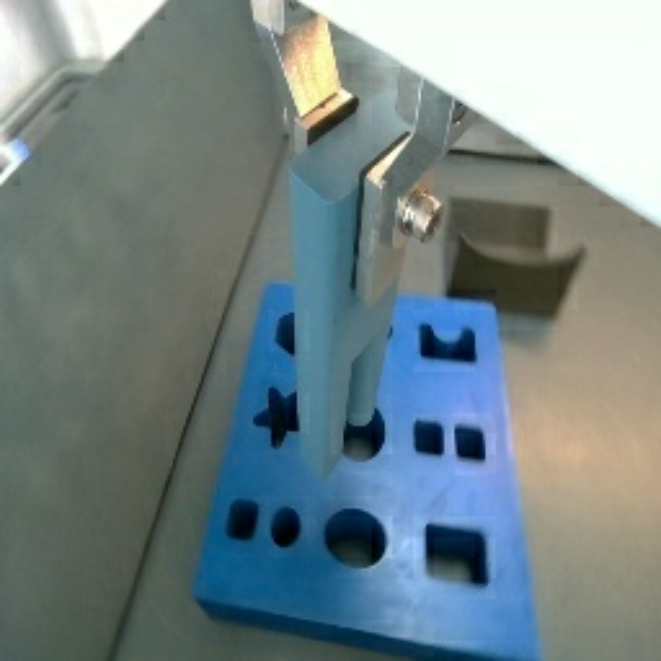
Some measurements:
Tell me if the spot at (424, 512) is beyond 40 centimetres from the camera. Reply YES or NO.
NO
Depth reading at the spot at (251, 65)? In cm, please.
About 61.3 centimetres.
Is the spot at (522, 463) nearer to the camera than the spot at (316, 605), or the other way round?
The spot at (316, 605), it seems.
